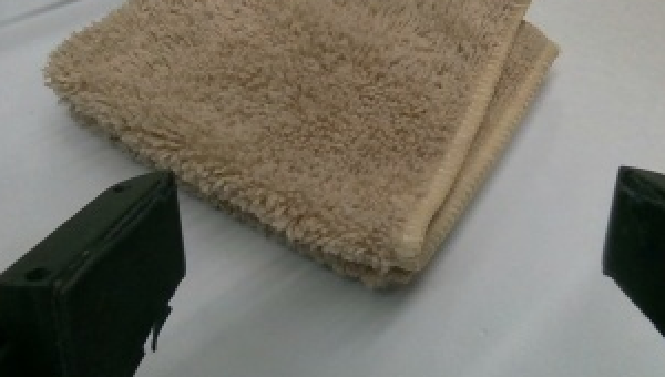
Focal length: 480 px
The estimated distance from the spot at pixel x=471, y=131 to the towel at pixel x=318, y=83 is 4.9 cm.
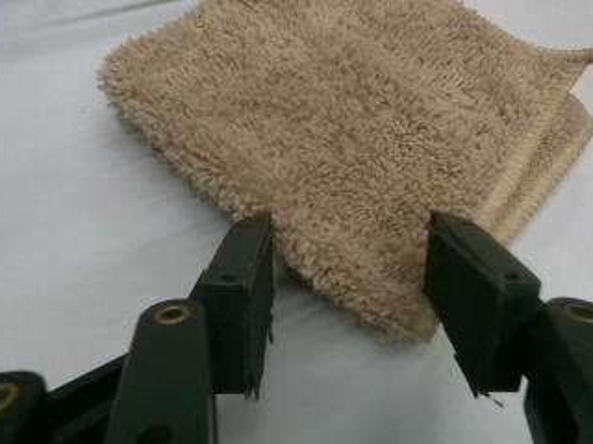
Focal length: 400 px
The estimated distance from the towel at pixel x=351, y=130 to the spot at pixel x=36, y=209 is 9.6 cm.
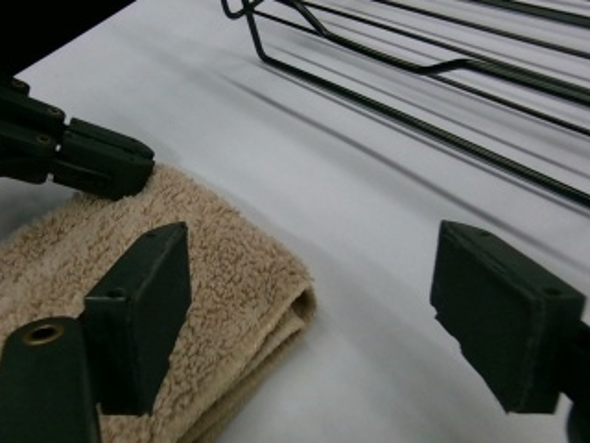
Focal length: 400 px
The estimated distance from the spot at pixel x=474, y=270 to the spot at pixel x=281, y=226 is 10.4 cm.
